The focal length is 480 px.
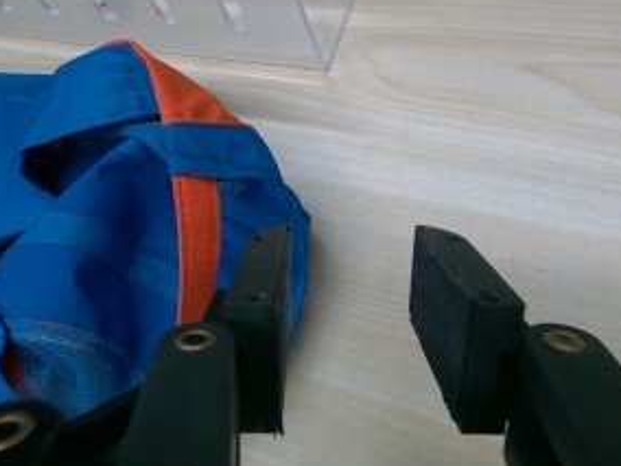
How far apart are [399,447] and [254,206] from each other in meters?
0.10

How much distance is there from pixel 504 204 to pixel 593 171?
0.04 m

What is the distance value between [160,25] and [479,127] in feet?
0.53

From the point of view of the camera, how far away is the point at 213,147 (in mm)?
158

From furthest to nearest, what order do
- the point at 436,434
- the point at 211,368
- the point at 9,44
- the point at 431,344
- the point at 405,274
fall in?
1. the point at 9,44
2. the point at 405,274
3. the point at 436,434
4. the point at 431,344
5. the point at 211,368

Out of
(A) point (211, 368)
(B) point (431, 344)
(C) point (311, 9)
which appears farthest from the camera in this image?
(C) point (311, 9)

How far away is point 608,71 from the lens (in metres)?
0.19

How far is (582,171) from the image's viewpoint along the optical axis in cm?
18.0

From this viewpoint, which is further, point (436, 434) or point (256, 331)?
point (436, 434)

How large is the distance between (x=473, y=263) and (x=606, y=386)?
3.0cm

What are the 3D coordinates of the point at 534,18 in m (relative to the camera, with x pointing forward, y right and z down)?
(0.206, 0.098, -0.094)

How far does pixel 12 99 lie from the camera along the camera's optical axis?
22.0cm

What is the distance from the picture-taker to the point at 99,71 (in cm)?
19.6

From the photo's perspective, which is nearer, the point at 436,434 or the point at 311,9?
the point at 436,434

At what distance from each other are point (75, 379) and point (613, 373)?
0.18 metres

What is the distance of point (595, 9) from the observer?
0.20 meters

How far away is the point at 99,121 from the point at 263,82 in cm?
8.1

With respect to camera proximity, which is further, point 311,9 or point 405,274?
point 311,9

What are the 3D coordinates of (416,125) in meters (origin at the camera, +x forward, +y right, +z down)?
(0.205, 0.046, -0.046)

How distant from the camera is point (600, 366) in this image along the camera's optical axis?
64 millimetres

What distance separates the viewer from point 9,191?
0.23 m

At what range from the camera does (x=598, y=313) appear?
0.16m

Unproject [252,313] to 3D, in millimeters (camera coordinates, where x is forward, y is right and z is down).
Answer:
(74, -9, 13)
